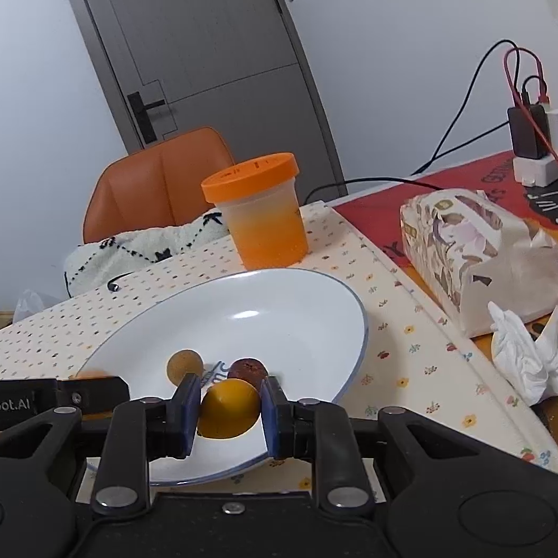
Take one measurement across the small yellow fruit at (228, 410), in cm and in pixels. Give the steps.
True size ≈ 1.9 cm
Edge pixels: (228, 379), (228, 438)
Size in pixels = 438 - 379 = 59 px
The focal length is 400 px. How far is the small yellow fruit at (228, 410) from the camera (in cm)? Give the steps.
Depth = focal length * true size / size in pixels = 400 * 1.9 / 59 = 12.9 cm
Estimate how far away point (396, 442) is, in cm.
7.4
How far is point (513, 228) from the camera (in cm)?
19.5
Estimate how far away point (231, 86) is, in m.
1.550
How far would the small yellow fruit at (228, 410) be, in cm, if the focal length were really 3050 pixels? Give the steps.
Depth = focal length * true size / size in pixels = 3050 * 1.9 / 59 = 98.2 cm
